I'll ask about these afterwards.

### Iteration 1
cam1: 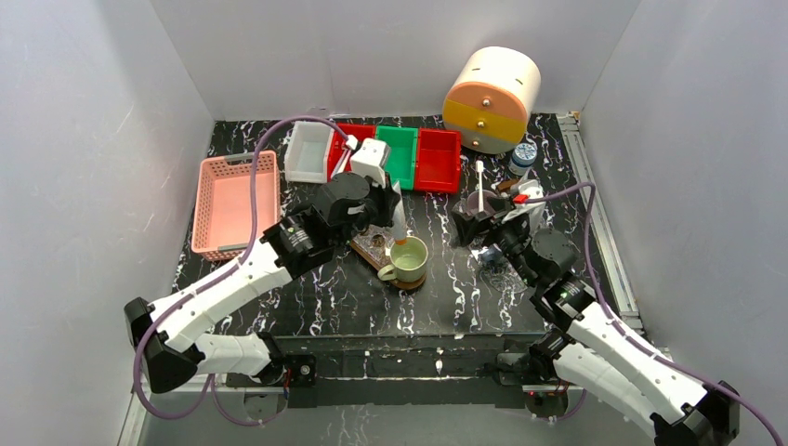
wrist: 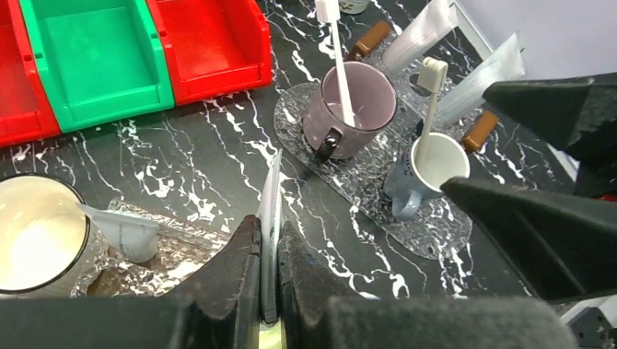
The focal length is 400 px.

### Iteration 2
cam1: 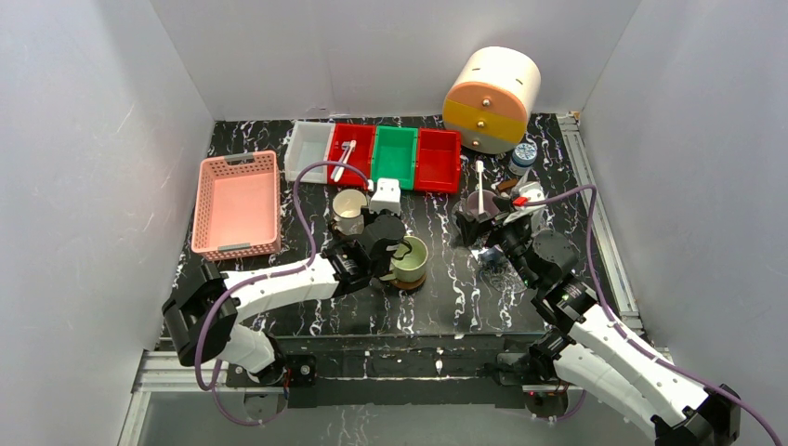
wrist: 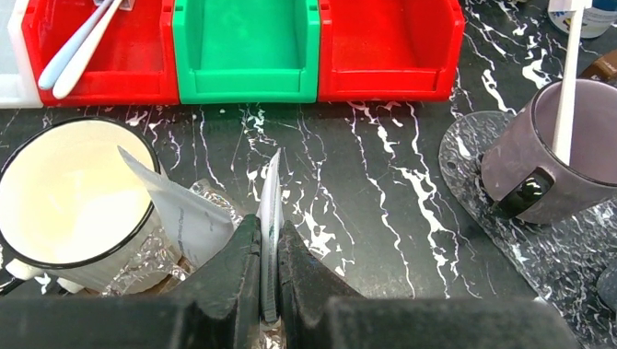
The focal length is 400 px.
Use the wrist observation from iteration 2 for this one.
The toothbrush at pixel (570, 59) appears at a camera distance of 29 cm.

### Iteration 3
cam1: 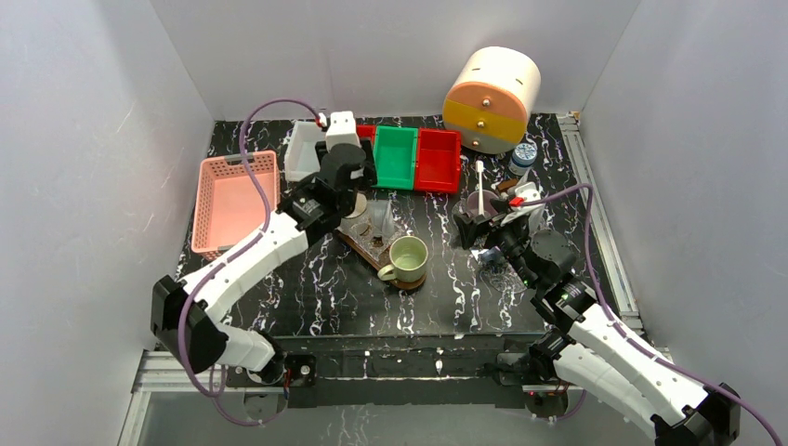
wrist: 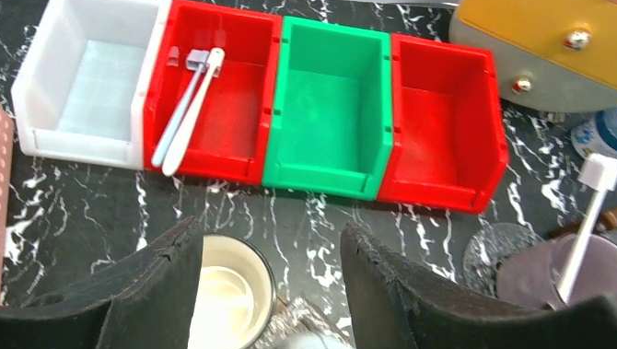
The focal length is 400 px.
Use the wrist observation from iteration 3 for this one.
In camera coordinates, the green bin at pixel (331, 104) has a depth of 49 cm.
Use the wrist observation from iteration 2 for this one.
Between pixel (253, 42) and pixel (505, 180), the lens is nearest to pixel (505, 180).
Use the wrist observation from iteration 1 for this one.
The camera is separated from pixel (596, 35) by 58 cm.
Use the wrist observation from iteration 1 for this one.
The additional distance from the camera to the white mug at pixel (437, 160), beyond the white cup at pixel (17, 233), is 18 cm.
